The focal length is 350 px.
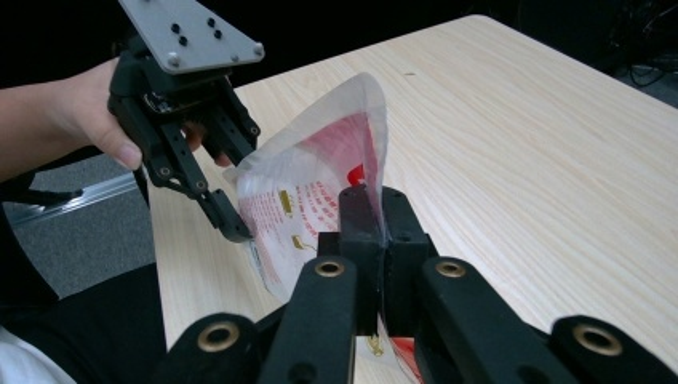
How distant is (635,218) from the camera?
317mm

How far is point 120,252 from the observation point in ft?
3.56

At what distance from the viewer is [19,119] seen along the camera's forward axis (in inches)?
10.81

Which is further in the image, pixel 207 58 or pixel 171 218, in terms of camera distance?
pixel 171 218

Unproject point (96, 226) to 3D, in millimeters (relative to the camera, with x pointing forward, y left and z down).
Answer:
(1156, 810, 117)

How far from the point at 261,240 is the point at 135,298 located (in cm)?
27.6

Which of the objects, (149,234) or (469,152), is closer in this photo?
(469,152)

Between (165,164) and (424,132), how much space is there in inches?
11.77

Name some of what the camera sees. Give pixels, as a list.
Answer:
- film (320, 184)

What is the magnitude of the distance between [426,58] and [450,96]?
0.10m

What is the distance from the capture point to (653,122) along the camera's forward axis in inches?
15.68

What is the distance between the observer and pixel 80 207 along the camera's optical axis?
3.979 feet

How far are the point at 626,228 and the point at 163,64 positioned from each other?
386 millimetres

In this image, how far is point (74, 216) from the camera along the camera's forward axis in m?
1.19

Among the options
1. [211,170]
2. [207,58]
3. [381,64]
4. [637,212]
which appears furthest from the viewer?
[381,64]

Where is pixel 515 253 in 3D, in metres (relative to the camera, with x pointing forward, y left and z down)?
(0.304, -0.156, 0.054)

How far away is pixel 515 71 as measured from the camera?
0.49 meters

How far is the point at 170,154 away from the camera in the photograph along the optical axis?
0.22 m
